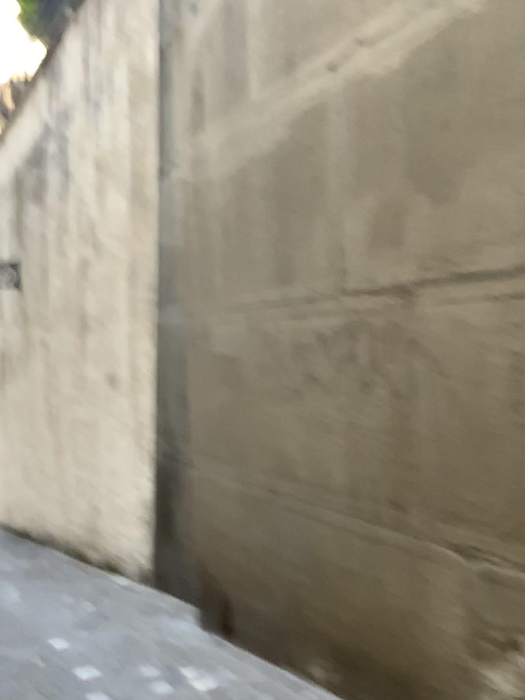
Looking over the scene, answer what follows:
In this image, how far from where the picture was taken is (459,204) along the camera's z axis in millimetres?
3290

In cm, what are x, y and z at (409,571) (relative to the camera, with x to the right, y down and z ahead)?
(57, 86, 374)

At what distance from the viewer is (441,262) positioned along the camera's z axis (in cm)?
342

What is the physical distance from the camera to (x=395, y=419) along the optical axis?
3782 mm

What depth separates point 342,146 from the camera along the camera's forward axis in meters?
4.06

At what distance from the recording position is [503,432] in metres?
3.13

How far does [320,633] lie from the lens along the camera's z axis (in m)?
4.54

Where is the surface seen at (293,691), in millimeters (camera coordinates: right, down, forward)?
(145, 1596, 4428)

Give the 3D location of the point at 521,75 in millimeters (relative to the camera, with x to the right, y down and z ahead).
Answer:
(776, -824, 2936)

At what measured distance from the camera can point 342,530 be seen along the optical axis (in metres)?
4.27

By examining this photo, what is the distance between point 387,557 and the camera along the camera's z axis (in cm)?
390

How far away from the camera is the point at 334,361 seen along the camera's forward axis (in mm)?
4261
